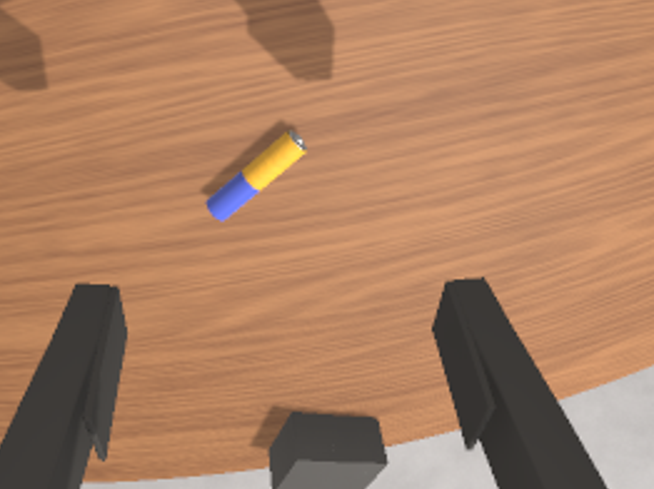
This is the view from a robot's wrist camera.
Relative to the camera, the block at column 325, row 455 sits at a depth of 32.4 centimetres.
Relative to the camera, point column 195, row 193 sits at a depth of 23.3 centimetres.
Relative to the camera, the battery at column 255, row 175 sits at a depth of 22.0 centimetres.
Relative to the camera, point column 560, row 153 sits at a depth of 25.1 centimetres.
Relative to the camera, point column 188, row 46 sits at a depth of 19.3 centimetres.
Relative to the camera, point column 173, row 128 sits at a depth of 21.3 centimetres.
